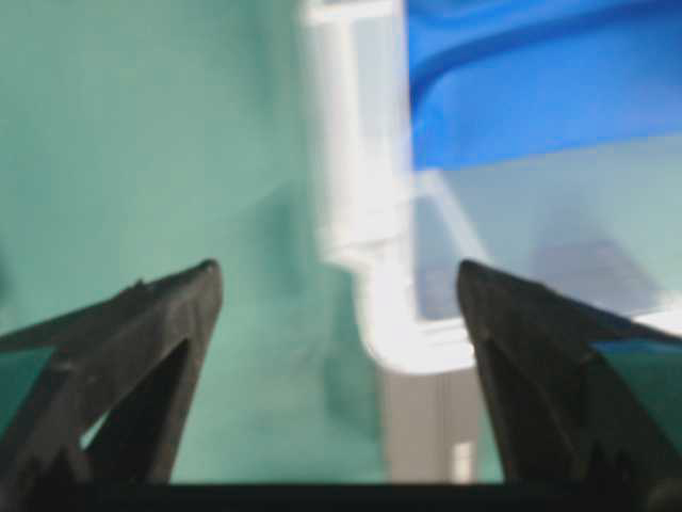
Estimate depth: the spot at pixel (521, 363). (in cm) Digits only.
11.8
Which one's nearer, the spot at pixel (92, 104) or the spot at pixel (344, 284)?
spot at pixel (92, 104)
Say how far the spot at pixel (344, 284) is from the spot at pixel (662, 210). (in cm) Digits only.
19.7
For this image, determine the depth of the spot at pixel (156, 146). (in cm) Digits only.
35.7
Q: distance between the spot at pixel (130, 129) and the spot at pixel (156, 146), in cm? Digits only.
1.5
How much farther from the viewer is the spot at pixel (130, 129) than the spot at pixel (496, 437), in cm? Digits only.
21.7
